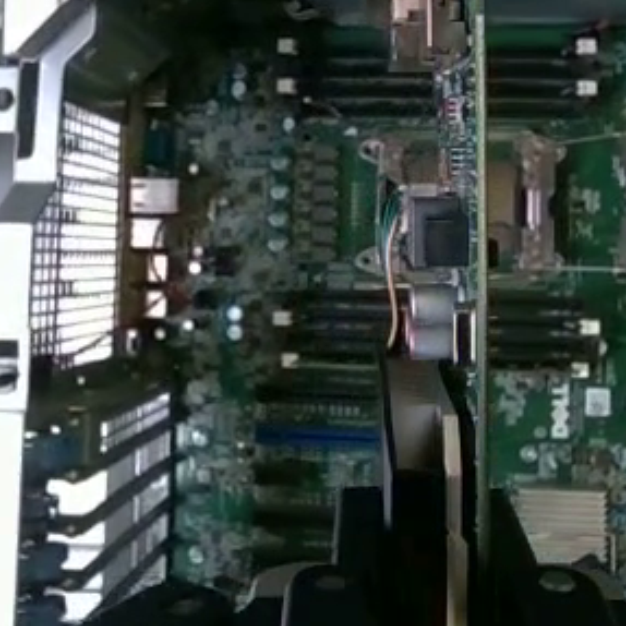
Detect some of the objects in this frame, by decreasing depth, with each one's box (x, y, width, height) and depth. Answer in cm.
blue plastic part: [142, 124, 35, 50]; 44.3 cm
blue plastic part: [255, 425, 125, 24]; 43.1 cm
blue plastic part: [24, 432, 57, 48]; 32.5 cm
blue plastic part: [20, 491, 37, 32]; 32.4 cm
blue plastic part: [20, 541, 48, 46]; 31.7 cm

